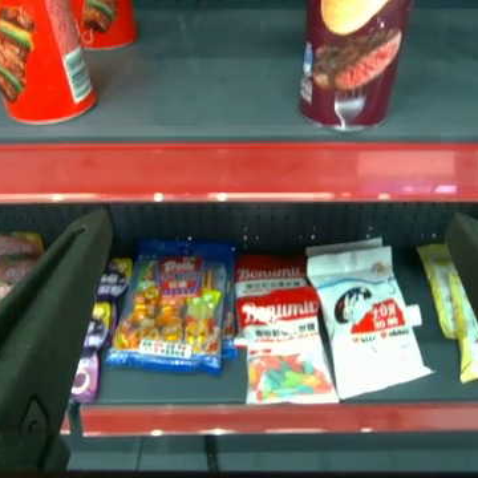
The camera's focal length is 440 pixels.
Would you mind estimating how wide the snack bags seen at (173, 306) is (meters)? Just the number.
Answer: 0.165
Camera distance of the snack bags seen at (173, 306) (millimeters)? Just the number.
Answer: 664
